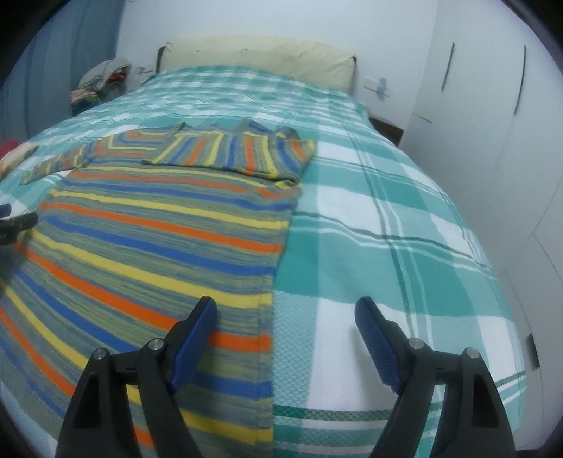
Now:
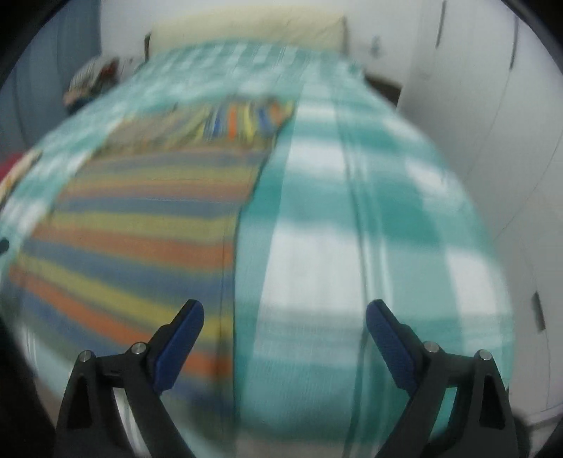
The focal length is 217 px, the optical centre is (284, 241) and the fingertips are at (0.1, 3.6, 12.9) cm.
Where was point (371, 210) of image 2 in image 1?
[411, 268]
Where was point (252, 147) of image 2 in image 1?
[275, 180]
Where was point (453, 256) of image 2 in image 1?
[482, 317]
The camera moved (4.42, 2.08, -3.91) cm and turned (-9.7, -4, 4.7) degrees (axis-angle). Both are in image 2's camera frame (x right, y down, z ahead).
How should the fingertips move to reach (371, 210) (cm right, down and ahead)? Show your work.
Match in image 1: (411, 268)
Lens distortion: too large to triangulate
Depth by eye: about 20.9 cm
Right of the camera: about 9.0 cm
Down from the camera: about -3.3 cm
Offset = (right, down, depth) - fingertips = (9.0, -3.3, 20.9) - (0.1, 3.6, 12.9) = (8.9, -6.9, 8.0) cm
Would the fingertips close on that exact spot? no
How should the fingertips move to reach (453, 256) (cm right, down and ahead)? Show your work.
Match in image 1: (482, 317)
Lens distortion: too large to triangulate
Depth by eye: about 18.0 cm
Right of the camera: about 18.2 cm
Down from the camera: about 1.5 cm
Offset = (right, down, depth) - fingertips = (18.2, 1.5, 18.0) - (0.1, 3.6, 12.9) = (18.1, -2.1, 5.1) cm
Would the fingertips close on that exact spot? no
